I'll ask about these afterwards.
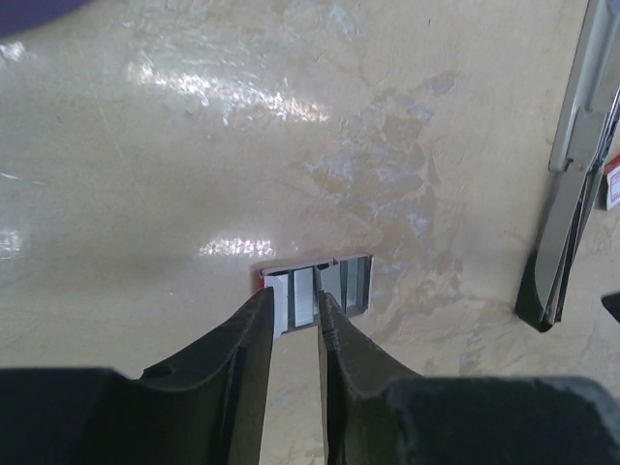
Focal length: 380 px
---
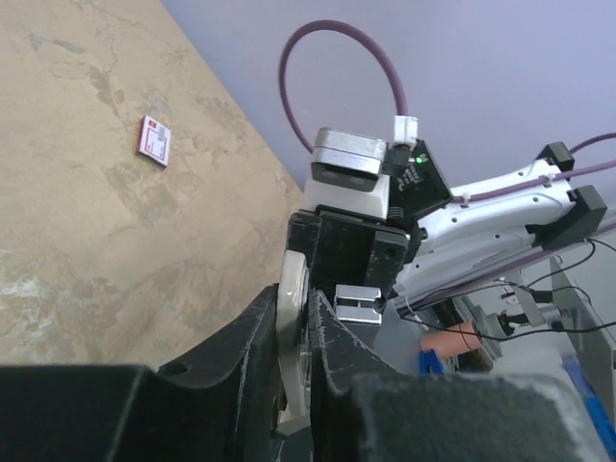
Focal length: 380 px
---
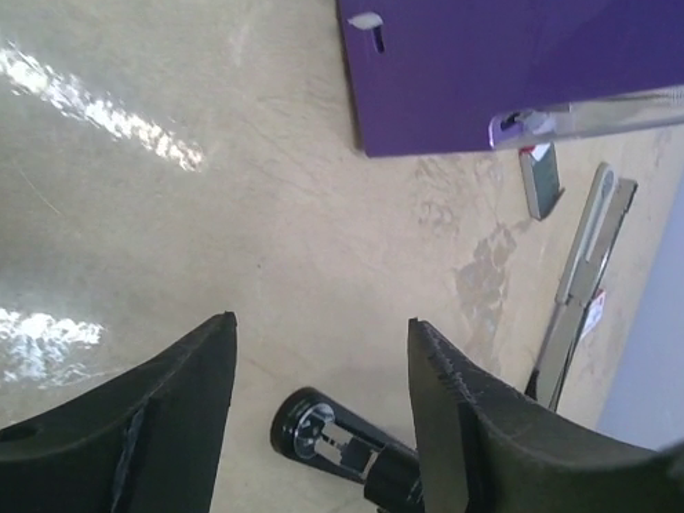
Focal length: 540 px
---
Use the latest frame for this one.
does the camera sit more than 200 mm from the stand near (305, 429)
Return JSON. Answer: {"value": true}
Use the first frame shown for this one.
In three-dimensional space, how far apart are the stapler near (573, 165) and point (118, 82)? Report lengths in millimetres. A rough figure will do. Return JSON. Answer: {"value_mm": 319}
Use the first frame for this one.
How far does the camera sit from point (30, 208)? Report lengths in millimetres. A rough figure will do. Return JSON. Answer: {"value_mm": 153}
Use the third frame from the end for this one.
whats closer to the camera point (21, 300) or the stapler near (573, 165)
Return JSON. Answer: {"value": "point (21, 300)"}
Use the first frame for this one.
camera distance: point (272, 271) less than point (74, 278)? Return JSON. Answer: {"value": false}
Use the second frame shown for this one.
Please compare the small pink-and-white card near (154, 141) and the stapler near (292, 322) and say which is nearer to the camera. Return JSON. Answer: {"value": "stapler"}
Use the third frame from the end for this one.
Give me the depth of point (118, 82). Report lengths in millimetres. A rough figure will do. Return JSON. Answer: {"value_mm": 155}
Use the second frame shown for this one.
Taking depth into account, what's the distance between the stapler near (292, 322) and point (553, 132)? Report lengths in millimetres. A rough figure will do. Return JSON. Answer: {"value_mm": 752}
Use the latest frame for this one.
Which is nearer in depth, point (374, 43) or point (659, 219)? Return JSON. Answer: {"value": "point (374, 43)"}
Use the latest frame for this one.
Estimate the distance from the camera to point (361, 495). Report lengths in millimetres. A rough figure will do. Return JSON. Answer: {"value_mm": 355}
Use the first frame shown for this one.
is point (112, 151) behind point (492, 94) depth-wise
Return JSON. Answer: {"value": false}
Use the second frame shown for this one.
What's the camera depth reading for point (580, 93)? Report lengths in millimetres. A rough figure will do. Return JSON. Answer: {"value_mm": 648}
